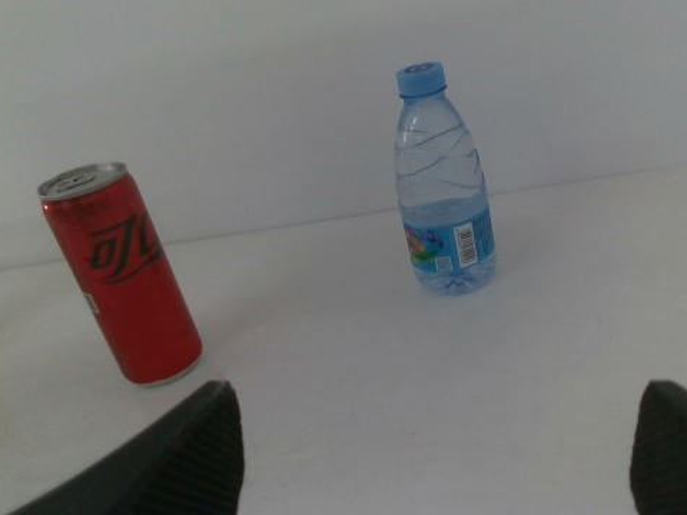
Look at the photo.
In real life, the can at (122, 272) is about sixteen centimetres long.
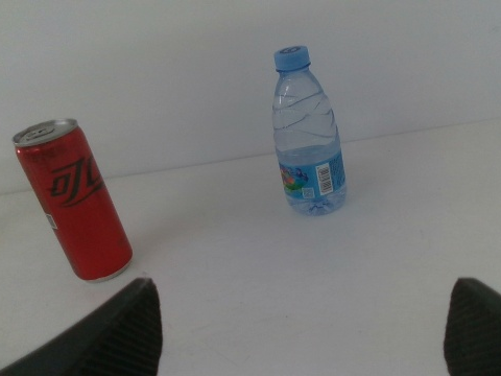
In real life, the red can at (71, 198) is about fifteen centimetres long.
